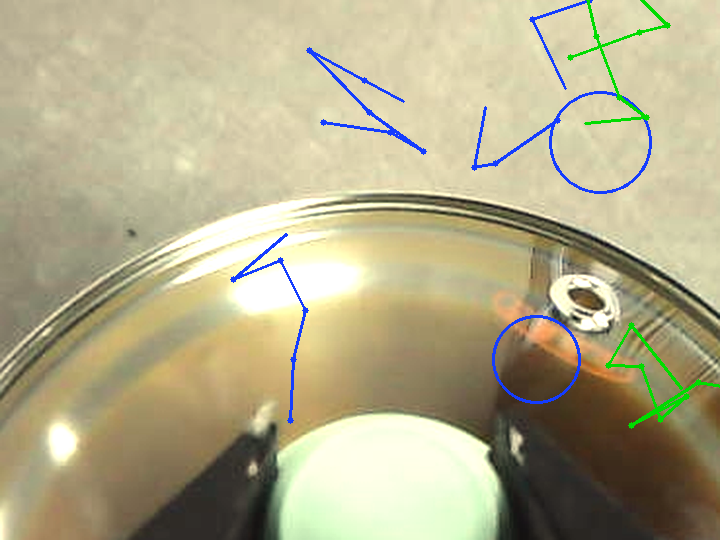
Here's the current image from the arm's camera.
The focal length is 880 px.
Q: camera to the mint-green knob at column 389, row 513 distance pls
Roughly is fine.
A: 10 cm
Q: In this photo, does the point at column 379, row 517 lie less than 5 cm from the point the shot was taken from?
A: Nope
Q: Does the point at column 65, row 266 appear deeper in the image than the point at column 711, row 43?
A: Nope
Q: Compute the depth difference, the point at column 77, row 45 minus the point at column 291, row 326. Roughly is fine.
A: 23 cm
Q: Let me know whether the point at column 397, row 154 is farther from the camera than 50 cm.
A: Nope
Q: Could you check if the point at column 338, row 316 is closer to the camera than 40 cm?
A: Yep
